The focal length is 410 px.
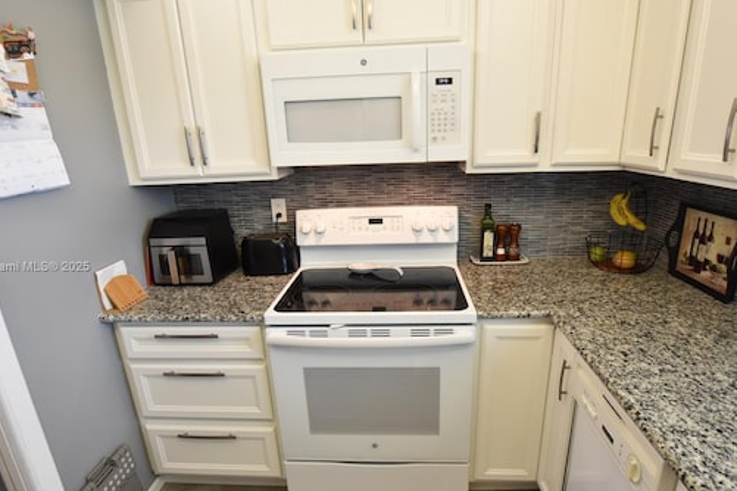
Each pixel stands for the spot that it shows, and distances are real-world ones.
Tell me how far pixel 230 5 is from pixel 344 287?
119cm

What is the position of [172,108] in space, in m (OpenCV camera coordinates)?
(-0.81, -0.57, 1.75)

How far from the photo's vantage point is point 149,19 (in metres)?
1.67

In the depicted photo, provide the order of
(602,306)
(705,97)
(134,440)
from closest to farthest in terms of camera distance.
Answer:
(705,97), (602,306), (134,440)

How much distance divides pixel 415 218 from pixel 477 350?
0.67m

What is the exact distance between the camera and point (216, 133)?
5.80 feet

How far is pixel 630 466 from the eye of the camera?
942 mm

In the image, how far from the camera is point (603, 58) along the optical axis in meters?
1.60

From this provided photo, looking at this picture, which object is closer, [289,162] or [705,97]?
[705,97]

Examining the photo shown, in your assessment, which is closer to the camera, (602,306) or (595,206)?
(602,306)

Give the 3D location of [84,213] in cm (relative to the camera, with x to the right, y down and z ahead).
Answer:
(-107, -12, 157)

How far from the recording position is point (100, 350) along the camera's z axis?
1.60 meters

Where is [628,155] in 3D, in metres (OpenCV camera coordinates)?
(1.02, -0.35, 1.62)

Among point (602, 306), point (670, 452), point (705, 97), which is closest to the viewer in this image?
point (670, 452)

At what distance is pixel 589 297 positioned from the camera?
1.56 metres

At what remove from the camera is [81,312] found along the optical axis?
4.98ft

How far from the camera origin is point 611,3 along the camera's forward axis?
1554mm

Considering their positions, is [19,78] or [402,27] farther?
[402,27]

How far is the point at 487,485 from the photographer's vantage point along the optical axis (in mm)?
1780

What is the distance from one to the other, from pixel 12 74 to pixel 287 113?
2.78ft

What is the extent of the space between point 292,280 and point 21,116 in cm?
107

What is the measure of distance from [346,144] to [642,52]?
1.14 metres

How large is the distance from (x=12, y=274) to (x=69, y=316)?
0.27 metres
